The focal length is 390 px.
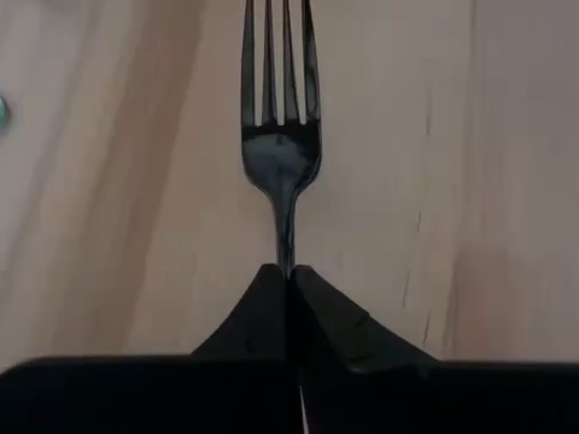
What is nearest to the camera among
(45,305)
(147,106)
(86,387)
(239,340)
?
(86,387)

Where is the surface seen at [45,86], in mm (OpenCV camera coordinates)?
(-102, -55, 155)

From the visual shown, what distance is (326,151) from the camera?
0.152 metres

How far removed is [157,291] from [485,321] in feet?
0.378

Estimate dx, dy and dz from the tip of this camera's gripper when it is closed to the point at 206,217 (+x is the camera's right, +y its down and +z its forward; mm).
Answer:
(-33, -20, 34)

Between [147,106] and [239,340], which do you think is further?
[147,106]

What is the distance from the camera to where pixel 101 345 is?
0.132 metres

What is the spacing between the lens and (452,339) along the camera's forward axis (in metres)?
0.137

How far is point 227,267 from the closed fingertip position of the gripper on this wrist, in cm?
3.9

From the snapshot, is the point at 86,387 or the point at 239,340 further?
the point at 239,340

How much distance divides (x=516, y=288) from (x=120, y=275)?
0.463ft

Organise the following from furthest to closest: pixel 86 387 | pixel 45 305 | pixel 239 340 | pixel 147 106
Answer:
pixel 147 106, pixel 45 305, pixel 239 340, pixel 86 387

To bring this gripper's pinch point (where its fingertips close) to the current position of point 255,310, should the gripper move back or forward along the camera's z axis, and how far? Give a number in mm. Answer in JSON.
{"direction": "back", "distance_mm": 34}

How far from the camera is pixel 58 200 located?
5.66 inches

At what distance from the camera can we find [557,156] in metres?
0.155

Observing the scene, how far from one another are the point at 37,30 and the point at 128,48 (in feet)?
0.140

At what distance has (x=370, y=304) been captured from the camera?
13.9 cm

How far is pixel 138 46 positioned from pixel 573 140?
177mm

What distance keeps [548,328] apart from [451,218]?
48 mm

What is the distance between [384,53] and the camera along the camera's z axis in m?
0.163

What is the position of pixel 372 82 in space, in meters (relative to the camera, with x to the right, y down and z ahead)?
(0.033, -0.054, 0.160)

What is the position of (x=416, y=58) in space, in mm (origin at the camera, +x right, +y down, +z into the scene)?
(51, -65, 163)

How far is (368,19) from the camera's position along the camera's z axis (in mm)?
167

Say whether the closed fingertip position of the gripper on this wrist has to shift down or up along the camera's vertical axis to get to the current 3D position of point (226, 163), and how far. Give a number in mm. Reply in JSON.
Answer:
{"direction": "up", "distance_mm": 41}

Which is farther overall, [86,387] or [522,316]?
[522,316]

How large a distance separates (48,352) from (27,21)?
0.465ft

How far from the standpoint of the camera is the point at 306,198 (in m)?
0.147
